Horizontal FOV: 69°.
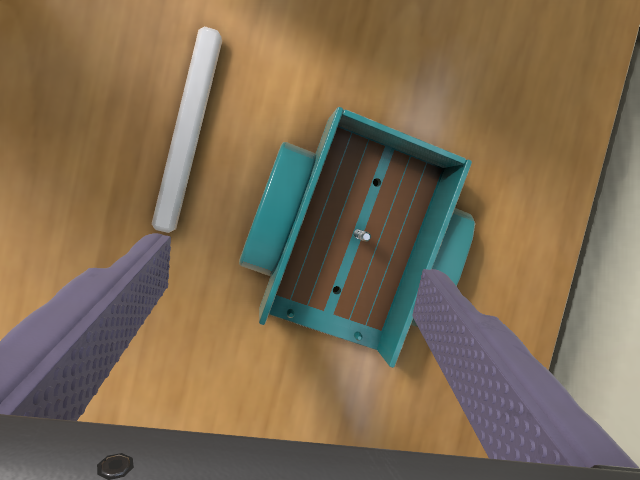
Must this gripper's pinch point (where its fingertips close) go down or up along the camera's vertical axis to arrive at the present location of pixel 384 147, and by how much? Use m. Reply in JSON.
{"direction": "up", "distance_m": 0.077}

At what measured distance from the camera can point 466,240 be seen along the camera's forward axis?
0.959ft

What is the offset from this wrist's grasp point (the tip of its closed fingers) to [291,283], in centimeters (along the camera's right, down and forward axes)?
(-0.8, 1.2, 9.6)

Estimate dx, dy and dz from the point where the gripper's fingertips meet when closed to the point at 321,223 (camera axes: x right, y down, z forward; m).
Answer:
(0.011, -0.028, 0.095)

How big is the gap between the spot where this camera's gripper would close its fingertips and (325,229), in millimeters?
100

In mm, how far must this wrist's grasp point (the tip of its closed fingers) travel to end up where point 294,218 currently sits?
75

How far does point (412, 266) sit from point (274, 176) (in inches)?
4.23

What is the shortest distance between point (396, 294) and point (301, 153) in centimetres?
11.4

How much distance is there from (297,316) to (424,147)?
13.4 cm

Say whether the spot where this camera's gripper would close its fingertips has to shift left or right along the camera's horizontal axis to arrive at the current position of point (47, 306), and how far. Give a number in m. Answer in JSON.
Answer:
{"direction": "left", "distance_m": 0.063}

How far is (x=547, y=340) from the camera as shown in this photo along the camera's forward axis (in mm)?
338

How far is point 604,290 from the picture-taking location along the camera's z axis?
0.334 meters

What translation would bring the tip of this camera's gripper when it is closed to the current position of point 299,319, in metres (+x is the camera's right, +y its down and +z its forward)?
(-0.003, 0.036, 0.099)

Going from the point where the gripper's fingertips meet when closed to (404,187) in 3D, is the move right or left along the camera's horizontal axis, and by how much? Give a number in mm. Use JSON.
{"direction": "right", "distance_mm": 67}

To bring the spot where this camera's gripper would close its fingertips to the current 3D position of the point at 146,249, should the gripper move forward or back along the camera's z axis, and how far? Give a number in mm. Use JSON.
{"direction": "back", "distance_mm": 30}

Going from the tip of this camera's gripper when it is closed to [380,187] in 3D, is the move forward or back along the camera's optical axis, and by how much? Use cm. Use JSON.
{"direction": "forward", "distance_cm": 9.8}

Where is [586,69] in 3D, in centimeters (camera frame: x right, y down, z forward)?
(18.6, -11.9, 32.4)

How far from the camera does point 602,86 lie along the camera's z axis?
1.072ft

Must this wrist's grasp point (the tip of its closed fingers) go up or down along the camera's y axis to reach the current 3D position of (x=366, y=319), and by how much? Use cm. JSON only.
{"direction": "down", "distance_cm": 3.7}

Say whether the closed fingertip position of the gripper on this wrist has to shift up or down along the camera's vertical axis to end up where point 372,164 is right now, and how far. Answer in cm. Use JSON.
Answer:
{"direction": "up", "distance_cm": 6.6}
